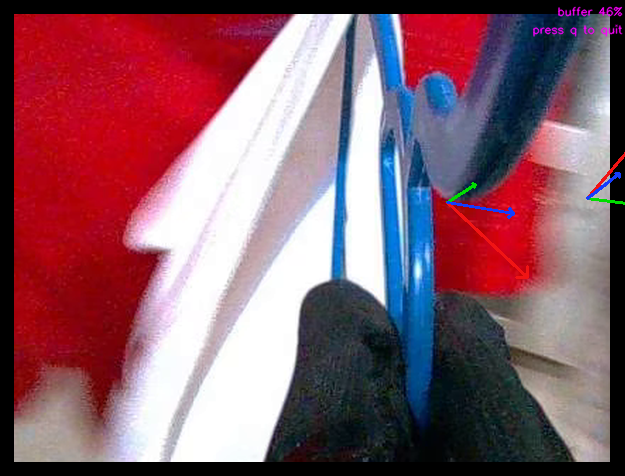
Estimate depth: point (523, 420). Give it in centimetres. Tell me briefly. The camera is 6.2 centimeters from point (523, 420).
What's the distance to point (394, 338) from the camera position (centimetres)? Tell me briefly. 7.5 centimeters.
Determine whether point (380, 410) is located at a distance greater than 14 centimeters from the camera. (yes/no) No
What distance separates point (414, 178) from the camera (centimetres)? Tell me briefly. It's roughly 7.8 centimeters from the lens.
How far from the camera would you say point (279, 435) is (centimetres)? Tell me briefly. That's 6.5 centimeters.
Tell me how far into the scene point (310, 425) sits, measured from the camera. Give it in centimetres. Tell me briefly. The camera is 6.3 centimeters from point (310, 425).
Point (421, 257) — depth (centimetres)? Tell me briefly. Its depth is about 7.7 centimeters.
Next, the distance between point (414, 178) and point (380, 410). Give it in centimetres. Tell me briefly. Somewhere around 3.2 centimeters.
